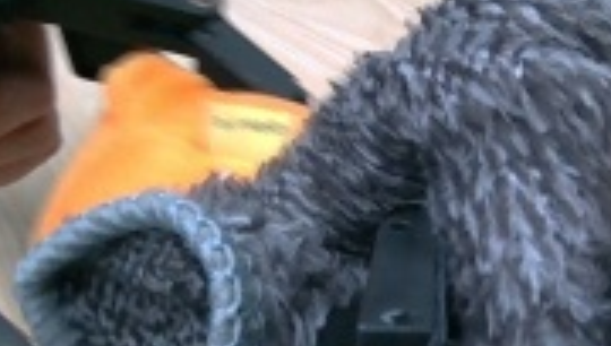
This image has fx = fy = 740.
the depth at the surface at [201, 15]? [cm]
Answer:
Approximately 18.8 centimeters.
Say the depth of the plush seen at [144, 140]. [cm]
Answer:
Approximately 14.0 centimeters.
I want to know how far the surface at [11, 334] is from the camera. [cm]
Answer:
Approximately 14.9 centimeters.
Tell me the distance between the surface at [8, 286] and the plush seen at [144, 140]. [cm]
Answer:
Approximately 18.0 centimeters.
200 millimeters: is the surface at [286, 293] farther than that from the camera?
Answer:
No.
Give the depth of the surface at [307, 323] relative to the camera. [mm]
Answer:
Approximately 92 millimeters.
